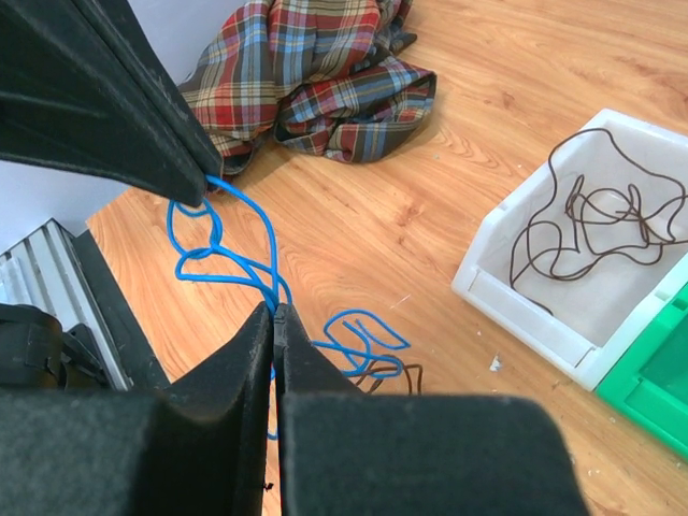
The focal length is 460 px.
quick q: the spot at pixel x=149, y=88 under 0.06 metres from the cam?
No
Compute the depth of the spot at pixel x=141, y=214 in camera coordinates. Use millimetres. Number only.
568
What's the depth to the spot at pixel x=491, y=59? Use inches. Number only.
22.4
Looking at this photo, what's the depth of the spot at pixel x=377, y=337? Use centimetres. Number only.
40.7
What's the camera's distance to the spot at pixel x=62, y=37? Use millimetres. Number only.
103
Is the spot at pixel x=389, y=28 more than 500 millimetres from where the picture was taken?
Yes
